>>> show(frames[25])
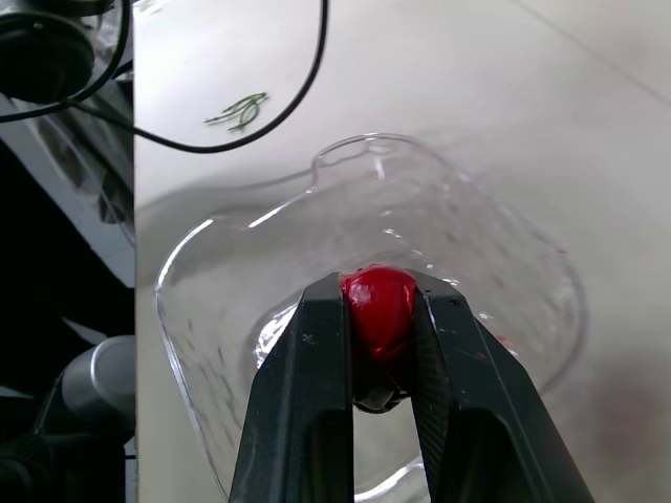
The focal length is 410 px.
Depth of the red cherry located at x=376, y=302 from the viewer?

7.7cm

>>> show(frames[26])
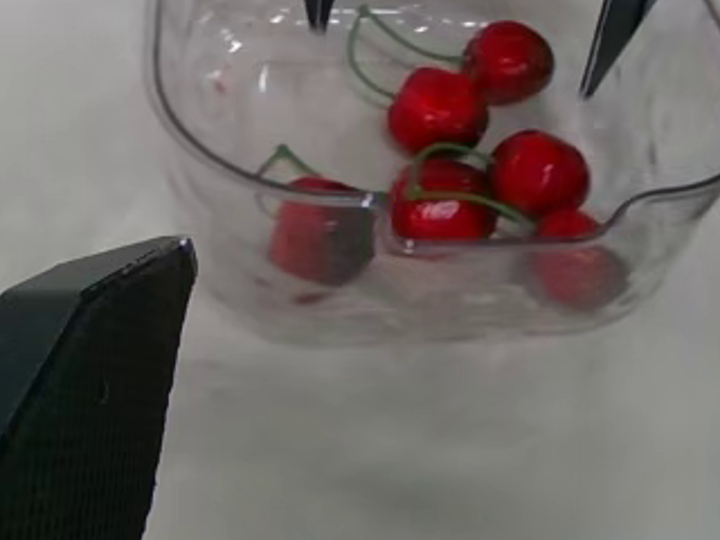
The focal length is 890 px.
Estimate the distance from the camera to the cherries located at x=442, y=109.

27.2cm

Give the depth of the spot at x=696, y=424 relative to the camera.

24.2cm

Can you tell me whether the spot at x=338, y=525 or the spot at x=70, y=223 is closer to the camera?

the spot at x=338, y=525

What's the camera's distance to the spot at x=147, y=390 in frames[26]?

8.7cm

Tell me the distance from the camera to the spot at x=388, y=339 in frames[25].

7.5cm

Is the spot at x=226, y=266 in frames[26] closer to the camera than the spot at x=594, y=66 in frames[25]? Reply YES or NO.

YES

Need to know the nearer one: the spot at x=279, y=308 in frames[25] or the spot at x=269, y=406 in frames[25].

the spot at x=269, y=406 in frames[25]

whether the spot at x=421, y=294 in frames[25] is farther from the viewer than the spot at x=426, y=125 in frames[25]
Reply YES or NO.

NO

